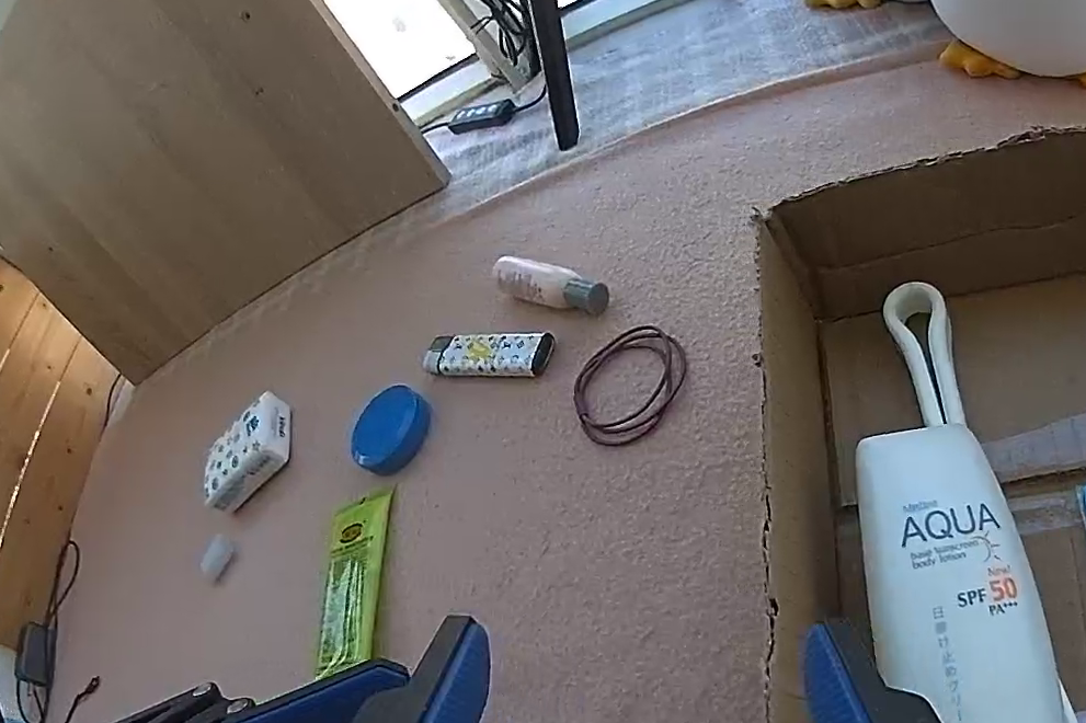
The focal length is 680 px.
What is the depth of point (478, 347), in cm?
33.8
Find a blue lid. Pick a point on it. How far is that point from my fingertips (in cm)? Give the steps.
Where the fingertips would meet: at (649, 642), depth ≈ 12.9 cm
Blue lid: at (391, 431), depth ≈ 34.0 cm
Ahead = object depth − fingertip depth = 34.0 − 12.9 = 21.1 cm
Right of the fingertips ≈ -13.4 cm
Down from the fingertips ≈ -5.0 cm
Straight-line distance = √(ahead² + right² + down²) = √(21.1² + (-13.4)² + (-5.0)²) = 25.5 cm
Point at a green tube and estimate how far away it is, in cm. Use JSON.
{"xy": [356, 578], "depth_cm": 30.6}
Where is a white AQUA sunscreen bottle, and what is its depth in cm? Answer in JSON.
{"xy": [942, 529], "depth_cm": 16.1}
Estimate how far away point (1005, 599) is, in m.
0.15
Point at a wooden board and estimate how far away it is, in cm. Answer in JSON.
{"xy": [181, 80], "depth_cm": 38.2}
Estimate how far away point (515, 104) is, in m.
0.48
